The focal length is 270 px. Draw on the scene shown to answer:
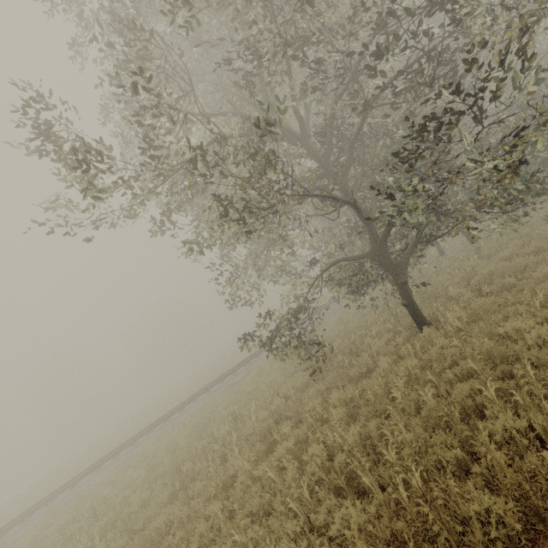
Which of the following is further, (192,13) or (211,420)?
(211,420)

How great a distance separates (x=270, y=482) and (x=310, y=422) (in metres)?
1.92

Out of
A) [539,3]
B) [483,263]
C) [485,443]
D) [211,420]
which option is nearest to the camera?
[485,443]

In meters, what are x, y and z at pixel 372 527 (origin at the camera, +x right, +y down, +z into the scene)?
(1.42, 3.64, 3.94)

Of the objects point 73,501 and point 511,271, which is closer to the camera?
point 511,271

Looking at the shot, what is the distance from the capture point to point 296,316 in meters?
11.2

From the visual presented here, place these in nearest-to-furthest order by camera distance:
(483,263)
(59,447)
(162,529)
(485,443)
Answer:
(485,443), (162,529), (483,263), (59,447)

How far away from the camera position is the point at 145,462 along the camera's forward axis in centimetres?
1334

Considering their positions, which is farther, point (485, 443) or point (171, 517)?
point (171, 517)

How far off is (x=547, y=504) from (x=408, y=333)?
270 inches

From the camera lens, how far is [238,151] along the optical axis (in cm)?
634

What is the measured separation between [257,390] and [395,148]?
500 inches

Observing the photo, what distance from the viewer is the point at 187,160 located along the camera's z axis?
5.85 meters

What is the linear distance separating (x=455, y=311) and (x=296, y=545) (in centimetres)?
783

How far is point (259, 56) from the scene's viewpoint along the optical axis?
6.15 meters

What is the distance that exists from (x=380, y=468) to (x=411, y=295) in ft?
18.0

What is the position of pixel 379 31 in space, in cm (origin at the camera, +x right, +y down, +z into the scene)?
(235, -541, 610)

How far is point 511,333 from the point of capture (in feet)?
20.1

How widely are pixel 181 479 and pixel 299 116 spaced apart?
12371mm

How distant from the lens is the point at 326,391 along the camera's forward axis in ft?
30.3

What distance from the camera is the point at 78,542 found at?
349 inches

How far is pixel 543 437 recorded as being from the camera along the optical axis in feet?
12.8
